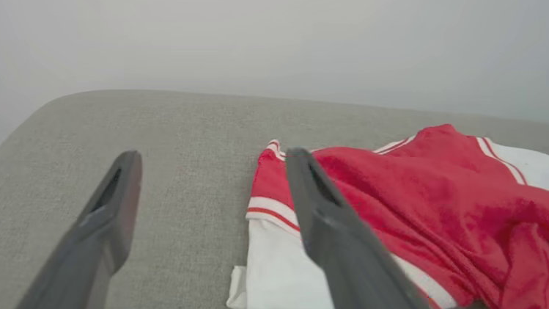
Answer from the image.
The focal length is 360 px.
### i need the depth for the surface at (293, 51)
56.3 cm.

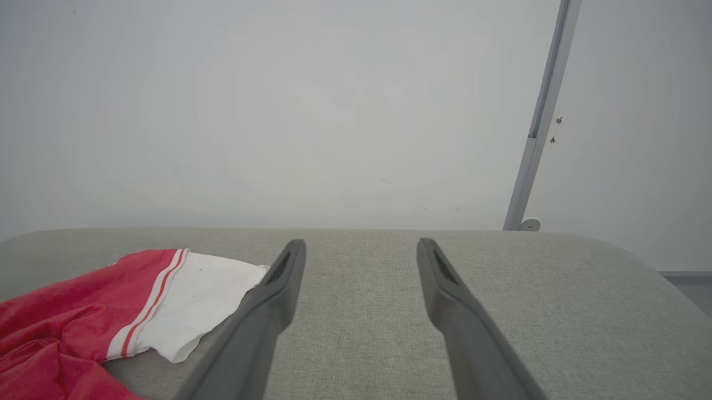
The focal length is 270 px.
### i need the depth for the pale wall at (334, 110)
49.3 cm.

